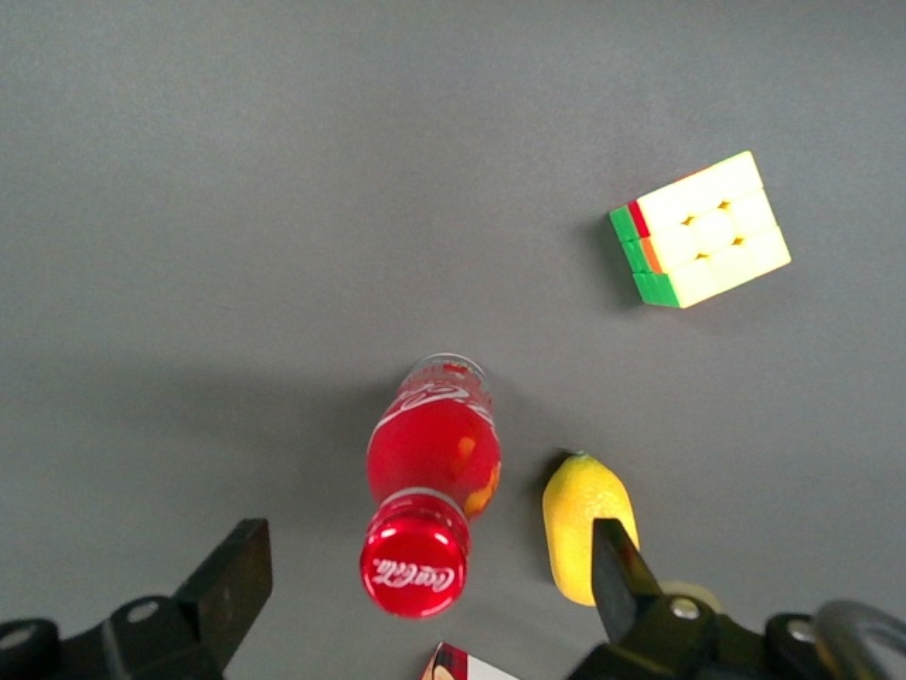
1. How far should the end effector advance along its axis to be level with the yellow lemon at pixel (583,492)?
12.8 centimeters
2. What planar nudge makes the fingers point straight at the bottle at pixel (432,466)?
right 0.1 centimeters; up 1.0 centimeters
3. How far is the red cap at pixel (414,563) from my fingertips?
1.9 centimeters
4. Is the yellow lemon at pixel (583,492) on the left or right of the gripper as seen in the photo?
right
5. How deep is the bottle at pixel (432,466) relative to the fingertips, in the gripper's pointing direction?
2.1 centimeters
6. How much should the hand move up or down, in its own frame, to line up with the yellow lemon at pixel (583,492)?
down 4.3 centimeters
